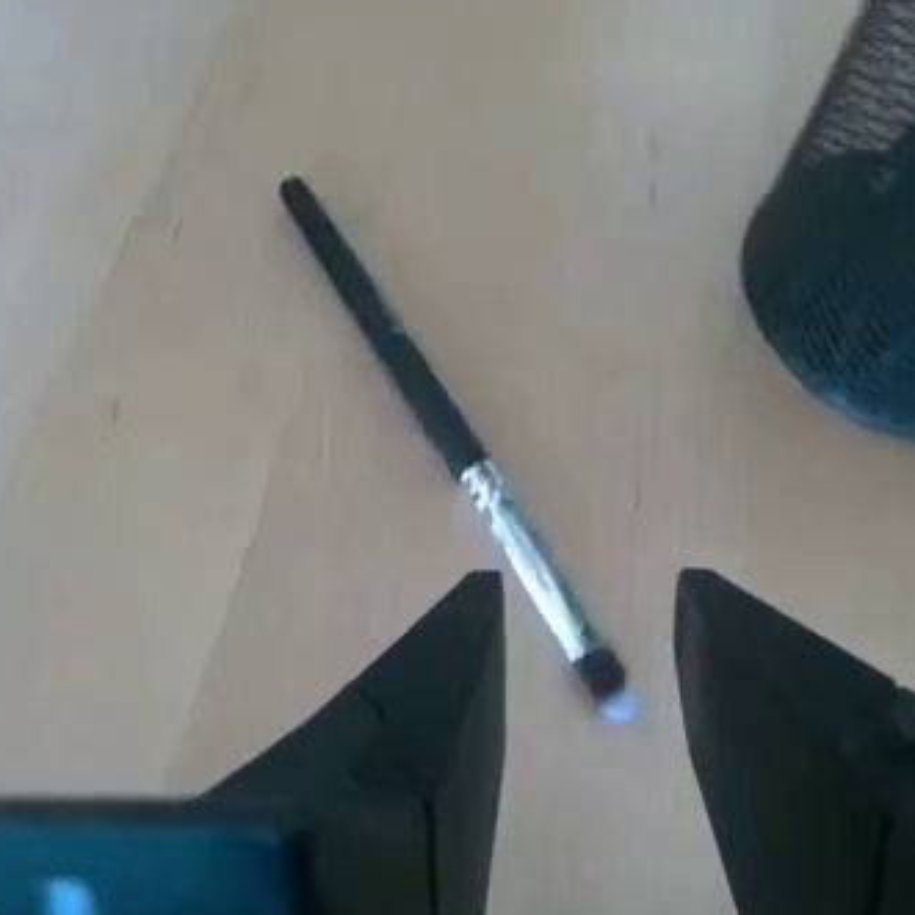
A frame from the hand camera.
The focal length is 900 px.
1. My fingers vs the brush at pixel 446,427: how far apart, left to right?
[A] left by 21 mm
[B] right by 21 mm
A
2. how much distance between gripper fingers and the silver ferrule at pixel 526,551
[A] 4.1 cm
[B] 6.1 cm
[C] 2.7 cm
B
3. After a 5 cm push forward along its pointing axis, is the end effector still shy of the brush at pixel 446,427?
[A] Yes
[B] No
A
